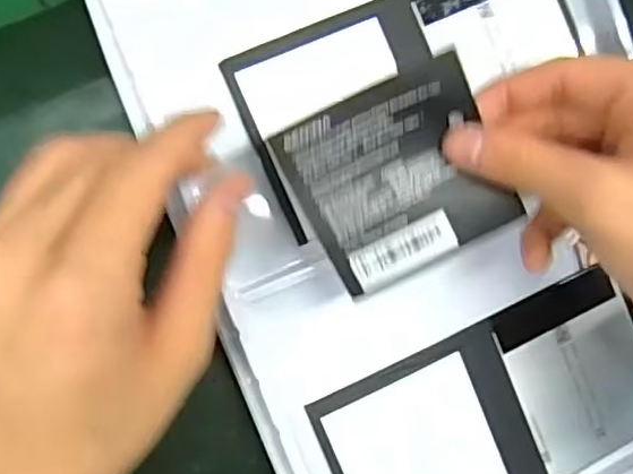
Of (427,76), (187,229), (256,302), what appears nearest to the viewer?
(187,229)

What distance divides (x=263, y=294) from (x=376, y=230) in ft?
0.206

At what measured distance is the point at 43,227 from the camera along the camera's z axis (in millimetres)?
196

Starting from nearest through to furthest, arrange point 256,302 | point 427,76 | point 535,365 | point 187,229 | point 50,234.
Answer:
point 50,234, point 187,229, point 427,76, point 256,302, point 535,365

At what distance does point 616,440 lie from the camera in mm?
336

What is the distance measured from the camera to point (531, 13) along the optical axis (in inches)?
13.00

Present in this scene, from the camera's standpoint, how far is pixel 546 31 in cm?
33.1

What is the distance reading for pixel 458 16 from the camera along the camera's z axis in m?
0.322

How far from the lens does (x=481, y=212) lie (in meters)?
0.270

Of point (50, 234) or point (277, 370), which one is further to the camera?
point (277, 370)

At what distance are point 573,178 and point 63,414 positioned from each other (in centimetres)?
18.2

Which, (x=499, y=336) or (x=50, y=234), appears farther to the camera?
(x=499, y=336)

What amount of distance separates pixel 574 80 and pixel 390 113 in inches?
2.69

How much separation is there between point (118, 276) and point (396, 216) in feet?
0.392

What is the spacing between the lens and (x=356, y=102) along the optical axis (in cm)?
25.6

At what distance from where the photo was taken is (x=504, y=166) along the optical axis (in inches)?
9.82

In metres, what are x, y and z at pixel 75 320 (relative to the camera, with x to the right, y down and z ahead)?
(-0.066, 0.023, 0.183)

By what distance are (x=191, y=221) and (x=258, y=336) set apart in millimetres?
95

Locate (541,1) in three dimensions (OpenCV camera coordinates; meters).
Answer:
(0.113, -0.118, 0.331)

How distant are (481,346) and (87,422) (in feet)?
0.632

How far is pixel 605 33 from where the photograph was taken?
1.112 feet

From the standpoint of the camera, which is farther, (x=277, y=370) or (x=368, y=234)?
(x=277, y=370)

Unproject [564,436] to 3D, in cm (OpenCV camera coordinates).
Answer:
(12.3, 9.9, 33.1)
